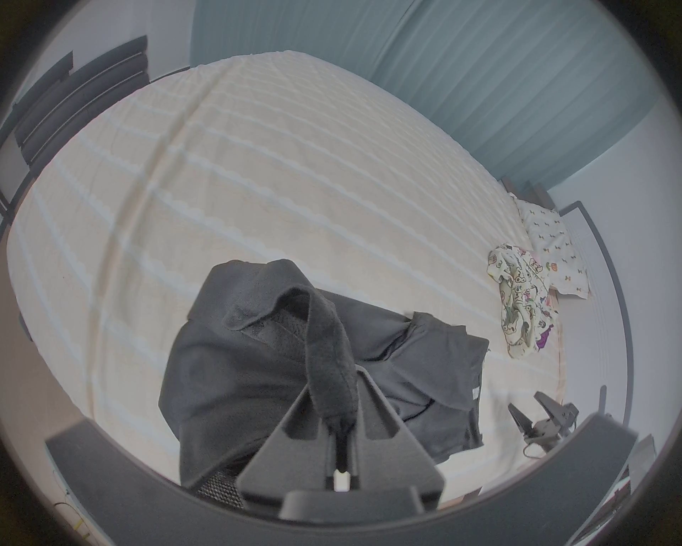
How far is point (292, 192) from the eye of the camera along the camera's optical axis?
0.247m

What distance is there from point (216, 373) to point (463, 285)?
410 millimetres

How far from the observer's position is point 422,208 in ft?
1.178

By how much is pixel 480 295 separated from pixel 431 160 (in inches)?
17.20

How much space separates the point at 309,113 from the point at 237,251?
38.3 cm

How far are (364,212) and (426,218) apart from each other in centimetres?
15.5

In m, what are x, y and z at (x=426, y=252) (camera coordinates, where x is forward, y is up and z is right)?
(0.312, 0.036, 0.155)

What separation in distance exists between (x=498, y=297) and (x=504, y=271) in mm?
69

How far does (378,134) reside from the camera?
419mm

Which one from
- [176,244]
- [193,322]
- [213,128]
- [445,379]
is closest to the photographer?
[193,322]

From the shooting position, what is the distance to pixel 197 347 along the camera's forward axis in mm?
136

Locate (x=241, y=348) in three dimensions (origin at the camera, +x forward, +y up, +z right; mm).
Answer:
(148, -68, -90)

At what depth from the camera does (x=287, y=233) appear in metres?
0.223

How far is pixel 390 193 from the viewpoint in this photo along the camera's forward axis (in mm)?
331

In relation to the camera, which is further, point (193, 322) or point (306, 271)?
point (306, 271)

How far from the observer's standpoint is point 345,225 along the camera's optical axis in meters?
0.261

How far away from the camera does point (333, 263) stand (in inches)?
9.19

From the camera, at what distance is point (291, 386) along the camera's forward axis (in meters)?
0.148

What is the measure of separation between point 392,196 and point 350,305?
0.239m

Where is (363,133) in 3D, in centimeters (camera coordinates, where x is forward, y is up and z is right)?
(39.2, 34.9, 5.9)

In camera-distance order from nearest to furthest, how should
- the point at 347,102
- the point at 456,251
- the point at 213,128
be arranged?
the point at 213,128
the point at 456,251
the point at 347,102

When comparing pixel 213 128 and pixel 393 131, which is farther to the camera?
pixel 393 131

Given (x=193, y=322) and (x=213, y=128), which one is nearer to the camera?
(x=193, y=322)
